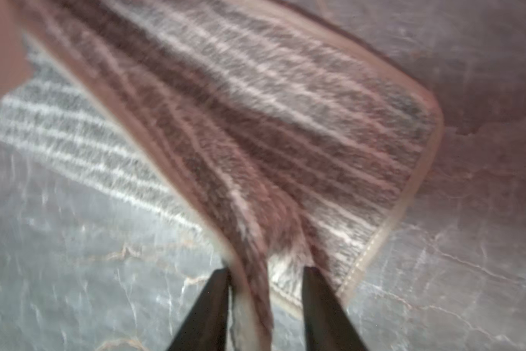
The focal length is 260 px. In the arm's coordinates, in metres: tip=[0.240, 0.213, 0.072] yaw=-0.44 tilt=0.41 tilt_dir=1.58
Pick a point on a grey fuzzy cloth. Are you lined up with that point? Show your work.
Grey fuzzy cloth: at (283, 135)
Going straight down, the gripper lands at: (263, 285)
Gap right in the image ~ -0.001 m
Gap up in the image ~ 0.047 m
Image right, in the arm's axes = (cos(yaw), sin(yaw)) = (cos(-0.44), sin(-0.44)) = (0.905, -0.426)
Image up, in the arm's axes = (-sin(yaw), cos(yaw)) = (0.426, 0.905)
Move = gap right * image right + gap up * image up = -0.001 * (0.905, -0.426) + 0.047 * (0.426, 0.905) = (0.019, 0.043) m
Target = tip + move = (0.240, 0.213) + (0.019, 0.043) = (0.259, 0.256) m
Distance to move = sqrt(0.019**2 + 0.043**2) = 0.047 m
Lined up (within 0.02 m)? 0.047 >= 0.02, so no
